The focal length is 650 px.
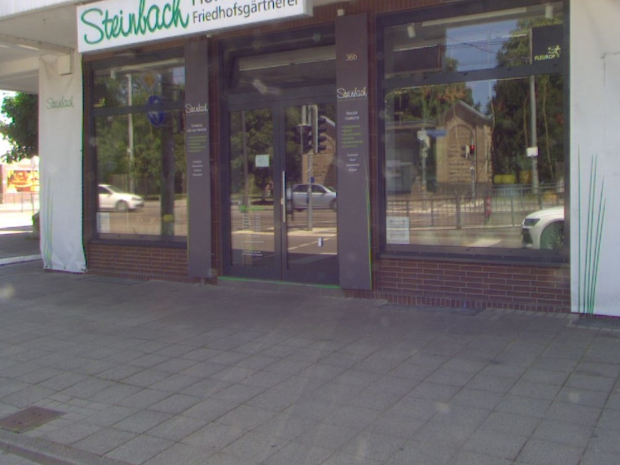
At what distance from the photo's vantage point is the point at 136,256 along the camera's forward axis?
9.51 m

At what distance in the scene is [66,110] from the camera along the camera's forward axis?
32.8ft

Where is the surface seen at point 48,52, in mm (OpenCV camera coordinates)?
(-3979, -2641, 9947)

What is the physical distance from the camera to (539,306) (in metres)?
6.42

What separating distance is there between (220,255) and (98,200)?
2.63 metres

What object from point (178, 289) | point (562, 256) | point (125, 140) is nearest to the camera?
point (562, 256)

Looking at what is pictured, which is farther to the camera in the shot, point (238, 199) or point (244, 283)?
point (238, 199)

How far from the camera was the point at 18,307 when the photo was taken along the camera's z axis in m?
8.00

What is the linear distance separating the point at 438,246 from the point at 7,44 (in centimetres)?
658

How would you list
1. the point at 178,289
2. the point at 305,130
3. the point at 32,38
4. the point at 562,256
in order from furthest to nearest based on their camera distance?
1. the point at 305,130
2. the point at 32,38
3. the point at 178,289
4. the point at 562,256

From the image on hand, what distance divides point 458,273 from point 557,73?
2.19 meters

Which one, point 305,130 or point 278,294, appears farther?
point 305,130

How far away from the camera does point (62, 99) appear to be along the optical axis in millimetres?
10056

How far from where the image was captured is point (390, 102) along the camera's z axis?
759 centimetres

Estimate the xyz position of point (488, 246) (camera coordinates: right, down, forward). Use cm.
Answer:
(189, 14, 686)

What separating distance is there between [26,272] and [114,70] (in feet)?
11.3

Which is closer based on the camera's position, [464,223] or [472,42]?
[464,223]

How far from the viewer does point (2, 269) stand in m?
11.2

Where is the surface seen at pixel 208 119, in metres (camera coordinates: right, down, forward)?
(-1.31, -1.41, 8.43)

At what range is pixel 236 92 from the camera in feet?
27.5

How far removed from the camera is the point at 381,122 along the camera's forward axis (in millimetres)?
7274

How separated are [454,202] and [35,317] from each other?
195 inches

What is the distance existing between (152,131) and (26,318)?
14.4 ft
